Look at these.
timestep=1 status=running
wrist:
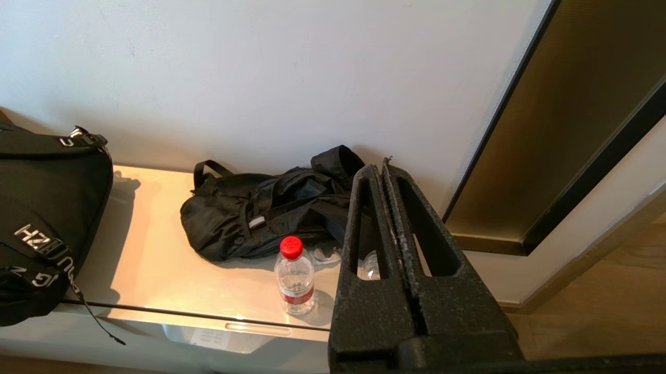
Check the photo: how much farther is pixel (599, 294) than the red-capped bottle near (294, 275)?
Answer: about 124.9 cm
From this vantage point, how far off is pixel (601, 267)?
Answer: about 187.6 cm
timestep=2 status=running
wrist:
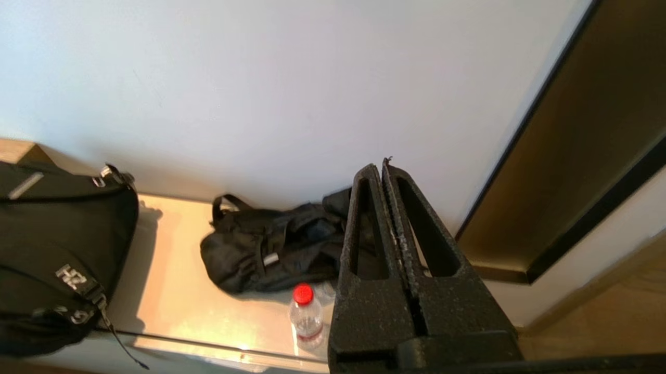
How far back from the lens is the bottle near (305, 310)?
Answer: about 58.1 cm
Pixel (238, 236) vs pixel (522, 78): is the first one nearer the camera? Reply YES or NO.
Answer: NO
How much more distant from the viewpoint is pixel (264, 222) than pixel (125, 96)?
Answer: about 14.2 cm
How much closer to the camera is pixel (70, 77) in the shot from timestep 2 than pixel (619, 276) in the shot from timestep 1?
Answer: 115.6 cm
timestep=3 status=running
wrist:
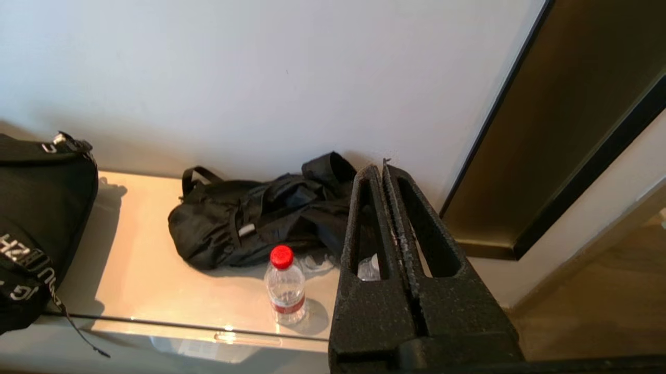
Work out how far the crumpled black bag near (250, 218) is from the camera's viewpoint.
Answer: about 73.8 cm
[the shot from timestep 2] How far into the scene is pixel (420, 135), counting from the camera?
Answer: about 71.0 cm
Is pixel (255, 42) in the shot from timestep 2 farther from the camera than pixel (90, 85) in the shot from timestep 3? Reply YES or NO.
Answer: NO
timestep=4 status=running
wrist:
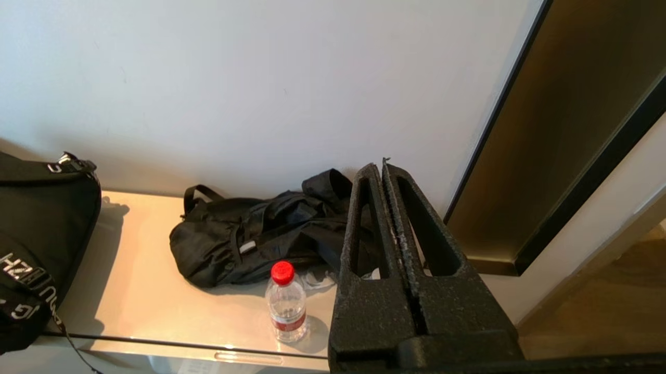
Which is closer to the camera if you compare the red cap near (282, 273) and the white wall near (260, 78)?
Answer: the red cap
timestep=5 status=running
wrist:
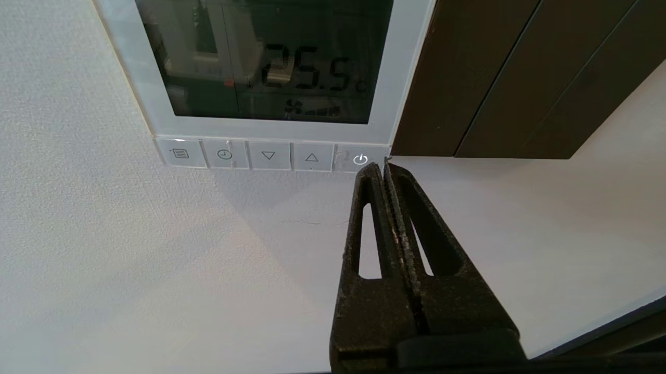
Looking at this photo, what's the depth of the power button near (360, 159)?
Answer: about 12.3 cm
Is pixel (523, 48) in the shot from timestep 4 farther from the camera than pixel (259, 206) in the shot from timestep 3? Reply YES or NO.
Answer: NO
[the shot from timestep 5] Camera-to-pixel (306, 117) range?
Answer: about 10.7 cm
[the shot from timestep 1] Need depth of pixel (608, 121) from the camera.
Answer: about 71.1 cm
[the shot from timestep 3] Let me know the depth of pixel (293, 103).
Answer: about 69.5 cm
